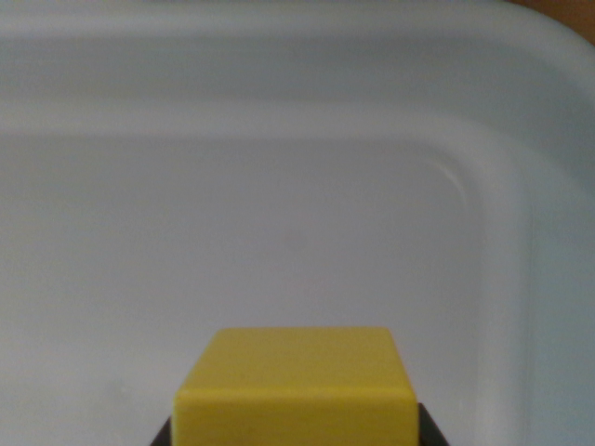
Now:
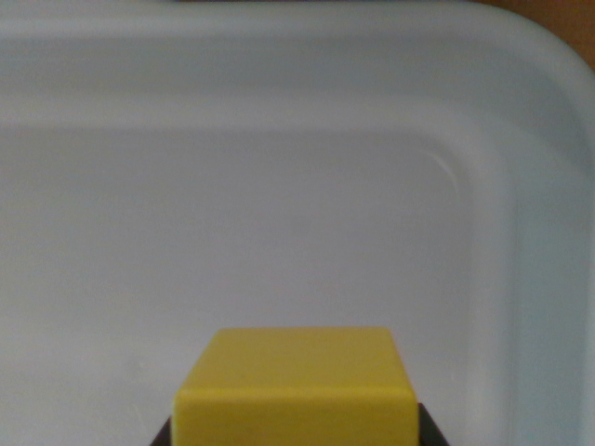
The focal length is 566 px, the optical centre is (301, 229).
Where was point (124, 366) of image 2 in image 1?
[103, 393]
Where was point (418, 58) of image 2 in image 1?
[424, 59]
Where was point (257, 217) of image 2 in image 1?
[249, 232]
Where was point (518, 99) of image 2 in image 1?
[533, 105]
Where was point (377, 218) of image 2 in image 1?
[379, 234]
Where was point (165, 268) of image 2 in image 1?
[147, 287]
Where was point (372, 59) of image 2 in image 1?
[373, 60]
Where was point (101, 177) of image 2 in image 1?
[79, 187]
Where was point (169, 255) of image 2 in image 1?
[153, 272]
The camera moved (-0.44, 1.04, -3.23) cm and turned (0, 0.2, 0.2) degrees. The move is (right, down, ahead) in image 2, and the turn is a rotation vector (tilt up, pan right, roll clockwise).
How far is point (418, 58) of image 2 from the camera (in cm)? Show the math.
Same point in image 1: (424, 59)
Lens distortion: small
Without the rotation = (424, 59) rotated by (0, -0.2, -0.2) degrees = (421, 59)
Disparity in x = 421 - 418 = 3 px, too small to triangulate
Depth by eye ≈ 38.2 cm
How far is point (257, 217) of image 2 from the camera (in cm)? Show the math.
Same point in image 1: (249, 232)
Lens distortion: small
Without the rotation = (249, 232) rotated by (0, -0.2, -0.2) degrees = (247, 232)
Disparity in y = 232 - 217 = 15 px
Pixels from centre = 232 - 229 = 3 px
Depth = (focal length · move down - pixels from centre · move ahead) / disparity = (566 · 1.04 - 3 · (-3.23)) / 15 = (588.64 - (-9.69)) / 15 = 598.33 / 15 = 39.9 cm
